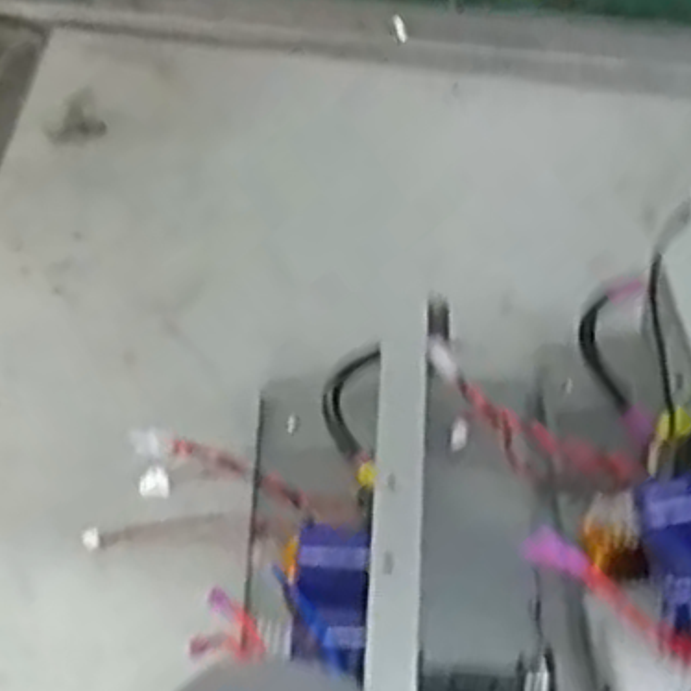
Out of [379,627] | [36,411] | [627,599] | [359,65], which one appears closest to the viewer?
[379,627]

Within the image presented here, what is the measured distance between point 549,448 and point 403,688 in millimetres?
220

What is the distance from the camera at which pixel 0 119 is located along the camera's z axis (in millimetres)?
863

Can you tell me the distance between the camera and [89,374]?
0.758 m

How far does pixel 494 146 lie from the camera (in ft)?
2.689

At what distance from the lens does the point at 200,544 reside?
2.243 ft

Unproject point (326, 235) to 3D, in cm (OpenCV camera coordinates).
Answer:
(-1.2, -7.1, 80.1)

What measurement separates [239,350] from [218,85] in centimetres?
20.1

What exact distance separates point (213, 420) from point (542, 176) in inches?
10.59

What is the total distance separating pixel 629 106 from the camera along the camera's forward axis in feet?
2.720

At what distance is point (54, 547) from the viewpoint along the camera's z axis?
2.290 ft

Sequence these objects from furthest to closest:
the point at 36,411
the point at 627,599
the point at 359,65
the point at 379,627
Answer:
the point at 359,65 → the point at 36,411 → the point at 627,599 → the point at 379,627

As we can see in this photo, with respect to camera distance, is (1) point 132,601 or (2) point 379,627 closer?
(2) point 379,627

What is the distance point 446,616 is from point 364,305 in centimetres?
19.9

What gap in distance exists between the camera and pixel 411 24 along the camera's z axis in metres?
0.867

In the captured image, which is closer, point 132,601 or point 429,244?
point 132,601

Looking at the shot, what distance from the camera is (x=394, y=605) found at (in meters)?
0.494

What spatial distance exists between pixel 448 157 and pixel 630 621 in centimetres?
34.2

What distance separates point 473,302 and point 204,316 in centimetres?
17.0

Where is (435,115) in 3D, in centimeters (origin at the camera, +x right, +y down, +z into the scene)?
(6.1, -15.5, 83.4)

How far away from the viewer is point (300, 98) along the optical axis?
0.842 meters

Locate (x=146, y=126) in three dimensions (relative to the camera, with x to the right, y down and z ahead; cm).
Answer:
(-13.4, -14.7, 83.8)

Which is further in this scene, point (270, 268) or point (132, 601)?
point (270, 268)
